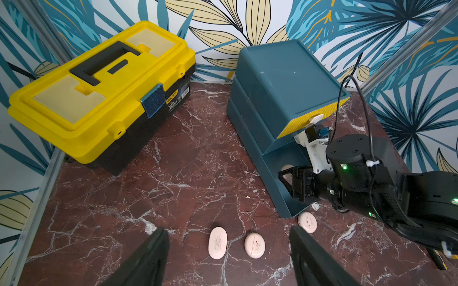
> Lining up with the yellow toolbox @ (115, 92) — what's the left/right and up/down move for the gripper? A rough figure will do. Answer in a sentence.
The gripper is lined up with the yellow toolbox once it moves 9in left and 1in up.
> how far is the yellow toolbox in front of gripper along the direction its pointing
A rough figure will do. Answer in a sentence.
The remaining forward travel before the fingers are even with the yellow toolbox is 10in.
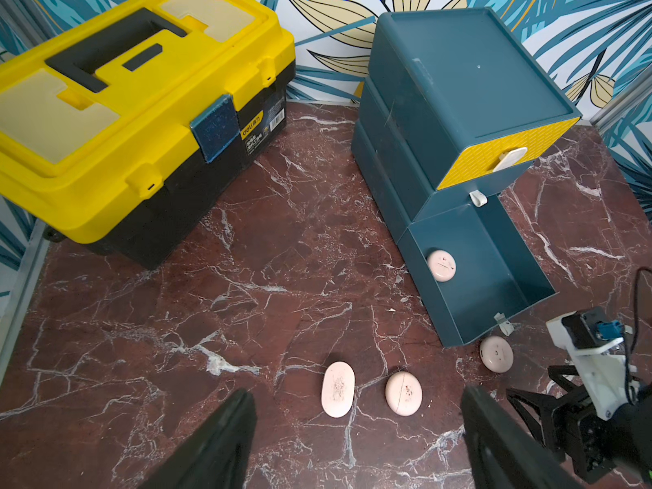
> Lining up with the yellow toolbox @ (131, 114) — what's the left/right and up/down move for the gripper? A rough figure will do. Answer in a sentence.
The gripper is lined up with the yellow toolbox once it moves 9in left and 3in up.
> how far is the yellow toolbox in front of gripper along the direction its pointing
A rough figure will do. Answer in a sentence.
The remaining forward travel before the fingers are even with the yellow toolbox is 9in.
